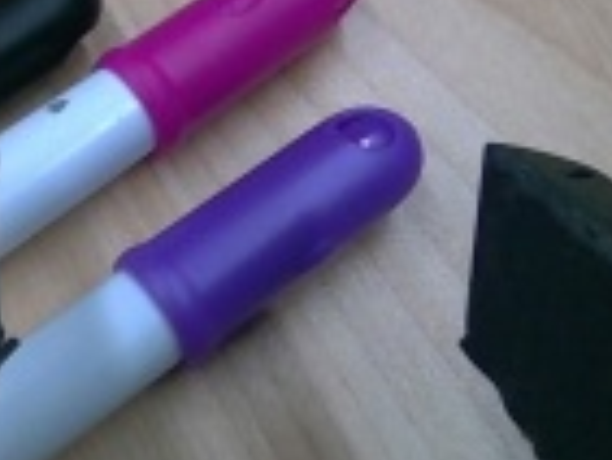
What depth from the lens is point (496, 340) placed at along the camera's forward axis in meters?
0.10

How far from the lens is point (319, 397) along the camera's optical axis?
0.437 ft

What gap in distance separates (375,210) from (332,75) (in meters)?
0.03

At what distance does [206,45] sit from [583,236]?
7.0cm

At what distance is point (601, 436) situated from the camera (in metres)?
0.08

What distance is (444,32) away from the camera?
0.536 ft

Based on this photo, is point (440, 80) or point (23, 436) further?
point (440, 80)

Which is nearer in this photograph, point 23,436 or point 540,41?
point 23,436

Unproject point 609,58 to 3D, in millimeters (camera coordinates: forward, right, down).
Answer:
(167, 50, -29)

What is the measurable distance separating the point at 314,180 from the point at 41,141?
3.8 cm

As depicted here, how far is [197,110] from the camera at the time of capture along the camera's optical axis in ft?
0.45

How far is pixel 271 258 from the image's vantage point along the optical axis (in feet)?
0.41

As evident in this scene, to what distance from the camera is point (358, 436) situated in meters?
0.13

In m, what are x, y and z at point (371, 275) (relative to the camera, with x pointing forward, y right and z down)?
(0.142, 0.009, 0.006)

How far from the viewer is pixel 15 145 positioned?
0.12m

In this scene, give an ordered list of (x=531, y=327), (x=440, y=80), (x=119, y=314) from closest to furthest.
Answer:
(x=531, y=327) < (x=119, y=314) < (x=440, y=80)

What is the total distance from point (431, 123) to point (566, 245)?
7.1cm
